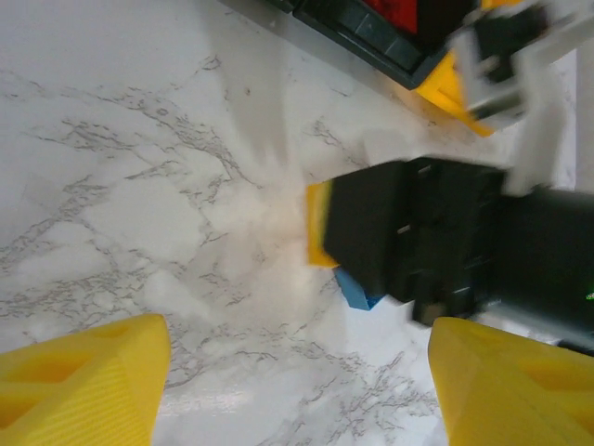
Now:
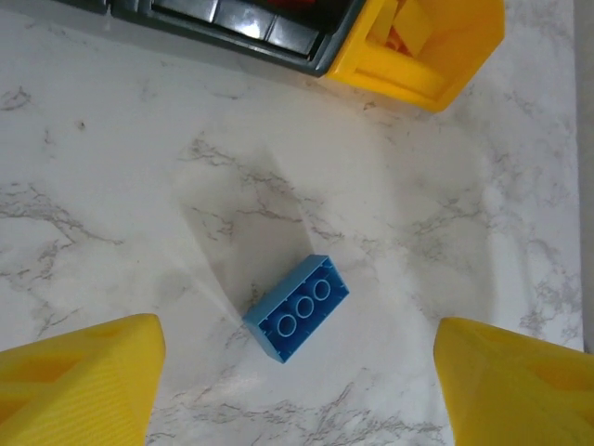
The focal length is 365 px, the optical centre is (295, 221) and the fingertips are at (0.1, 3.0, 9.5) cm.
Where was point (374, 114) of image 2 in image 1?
[434, 131]
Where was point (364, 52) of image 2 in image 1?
[448, 76]
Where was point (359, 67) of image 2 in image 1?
[441, 88]
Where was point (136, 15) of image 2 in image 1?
[311, 17]
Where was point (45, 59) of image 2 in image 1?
[232, 39]
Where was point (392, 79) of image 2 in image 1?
[460, 102]
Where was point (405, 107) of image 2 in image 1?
[457, 130]
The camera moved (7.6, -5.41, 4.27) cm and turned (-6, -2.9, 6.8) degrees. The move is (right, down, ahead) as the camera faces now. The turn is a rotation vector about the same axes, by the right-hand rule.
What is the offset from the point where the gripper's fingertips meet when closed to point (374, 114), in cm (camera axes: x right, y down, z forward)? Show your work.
Same point in image 1: (434, 131)
Lens distortion: small
With the camera's turn undone = (434, 131) rotated by (6, 2.9, -6.8) degrees = (446, 69)
Parallax in x = 446 - 374 = 72 px
Pixels from centre = 446 - 295 = 151 px
Depth = (focal length * move right - pixels from centre * move ahead) / parallax = (365 * 7.6 - 151 * 4.27) / 72 = (2774 - 644.77) / 72 = 2129.23 / 72 = 29.6 cm
Right of the camera = (x - centre x) * depth / focal length = (374 - 295) * 29.6 / 365 = 6.4 cm
Down from the camera = (y - centre y) * depth / focal length = (114 - 221) * 29.6 / 365 = -8.7 cm
Offset = (right, down, depth) - fingertips = (6.4, -8.7, 29.6) - (0.1, 3.0, 9.5) = (6.3, -11.7, 20.1) cm
Would the fingertips close on that exact spot? no
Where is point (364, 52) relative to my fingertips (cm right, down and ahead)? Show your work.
Same point in image 1: (448, 76)
Lens distortion: small
With the camera's turn undone = (448, 76) rotated by (6, 2.9, -6.8) degrees = (457, 6)
Parallax in x = 457 - 364 = 93 px
Pixels from centre = 457 - 295 = 162 px
Depth = (focal length * move right - pixels from centre * move ahead) / parallax = (365 * 7.6 - 162 * 4.27) / 93 = (2774 - 691.74) / 93 = 2082.26 / 93 = 22.4 cm
Right of the camera = (x - centre x) * depth / focal length = (364 - 295) * 22.4 / 365 = 4.2 cm
Down from the camera = (y - centre y) * depth / focal length = (52 - 221) * 22.4 / 365 = -10.4 cm
Offset = (right, down, depth) - fingertips = (4.2, -10.4, 22.4) - (0.1, 3.0, 9.5) = (4.1, -13.4, 12.9) cm
Would the fingertips close on that exact spot? no
